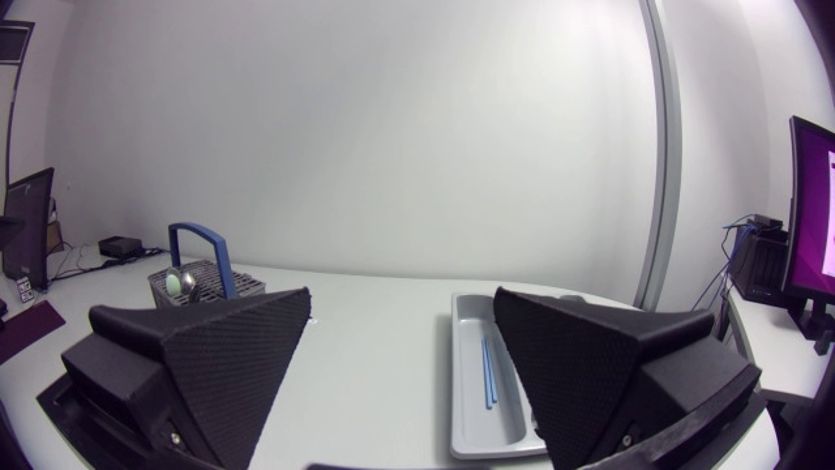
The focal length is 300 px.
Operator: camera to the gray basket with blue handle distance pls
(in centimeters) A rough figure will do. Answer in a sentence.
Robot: From the viewpoint of this photo, the gray basket with blue handle is 42 cm away.
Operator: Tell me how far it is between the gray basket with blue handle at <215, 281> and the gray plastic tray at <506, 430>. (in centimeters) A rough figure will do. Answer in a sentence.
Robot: The gray basket with blue handle at <215, 281> and the gray plastic tray at <506, 430> sit about 49 cm from each other.
